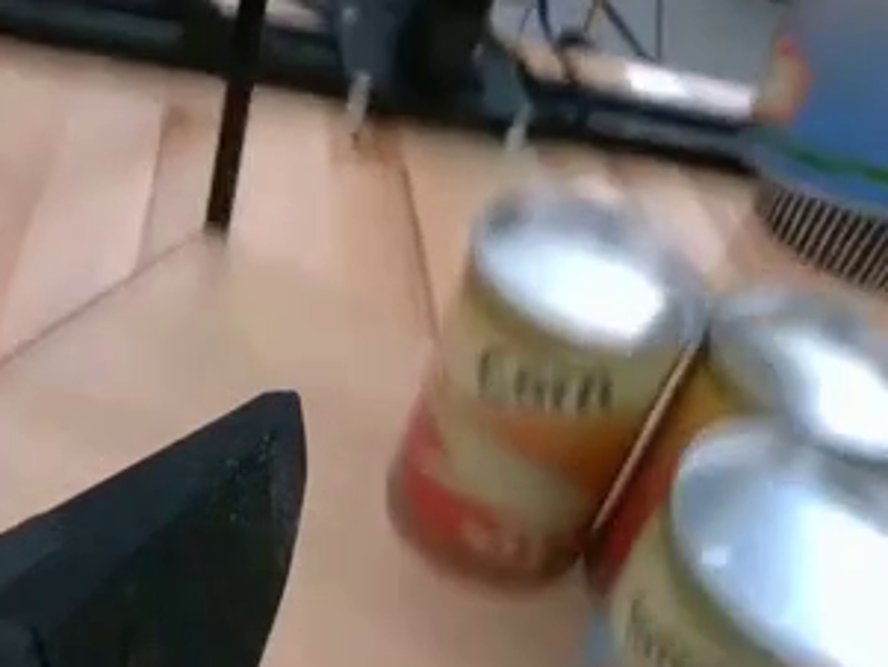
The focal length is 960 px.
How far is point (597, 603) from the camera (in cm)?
28.6
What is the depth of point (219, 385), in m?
0.316
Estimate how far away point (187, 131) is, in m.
0.522
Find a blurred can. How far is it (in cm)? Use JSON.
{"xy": [544, 411], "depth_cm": 24.5}
